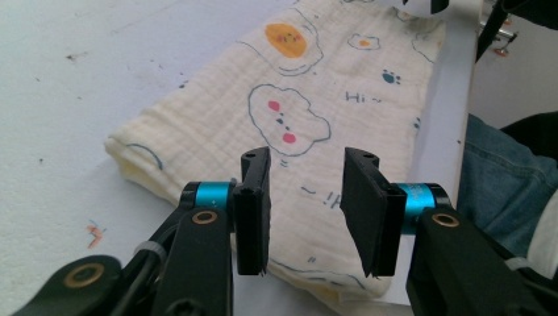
Compare the depth of the point at <255, 96> and the point at <7, 194>; which is closer to the camera?
A. the point at <255, 96>
B. the point at <7, 194>
B
Compare the depth of the point at <86, 248> and the point at <54, 105>; which is closer to the camera?
A. the point at <86, 248>
B. the point at <54, 105>
A
Compare the depth of the point at <465, 173> and the point at <408, 138>; which is closer to the camera?
A. the point at <465, 173>
B. the point at <408, 138>
B
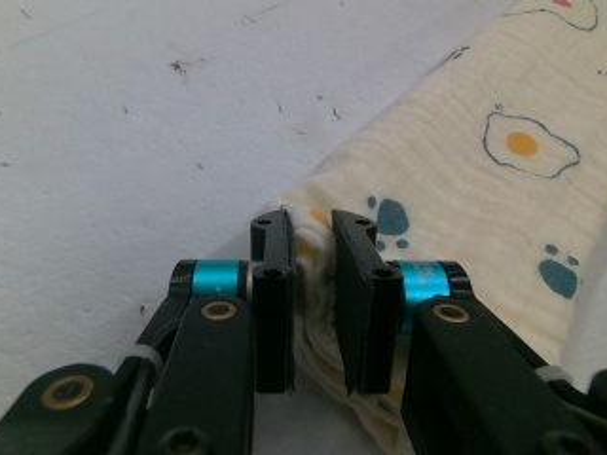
Compare the depth of the point at <76, 116> and the point at <370, 241>; which is closer to the camera?
A. the point at <370, 241>
B. the point at <76, 116>
A
Compare the depth of the point at <423, 364> and the point at <488, 277>; which is closer to the camera?
A. the point at <423, 364>
B. the point at <488, 277>
A
Compare the depth of the point at <148, 146> and the point at <82, 283>; which is closer to the camera?
A. the point at <148, 146>
B. the point at <82, 283>
B
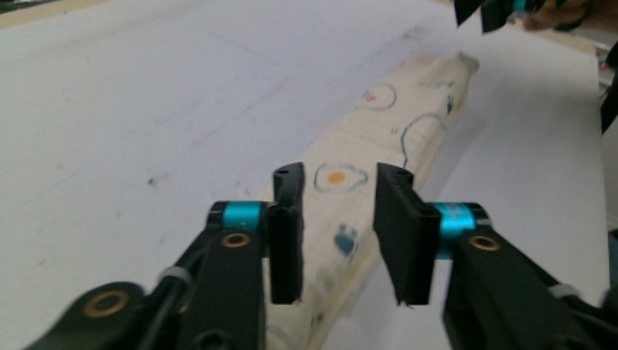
Compare the depth of the point at <525, 172> and the point at <582, 123>; which is closer to the camera?
A. the point at <582, 123>
B. the point at <525, 172>
B
Compare the depth of the point at <302, 28> and the point at <591, 133>; which is closer to the camera?
A. the point at <591, 133>
B. the point at <302, 28>
A
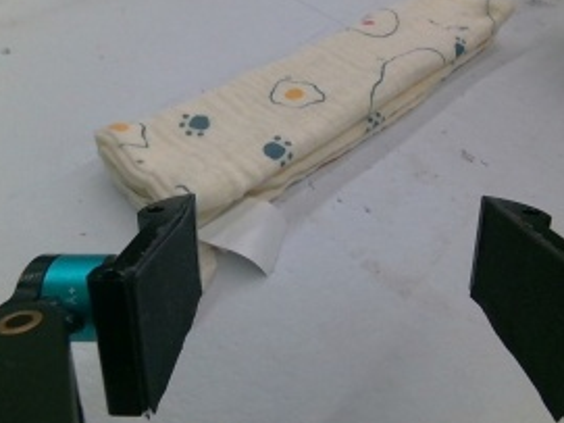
Compare the depth of the point at <544, 151> and the point at <134, 128>; which is closer to the camera?
A. the point at <544, 151>
B. the point at <134, 128>
B
Compare the depth of the point at <560, 309> and the point at <259, 346>; which is closer to the camera?
A. the point at <560, 309>
B. the point at <259, 346>
A
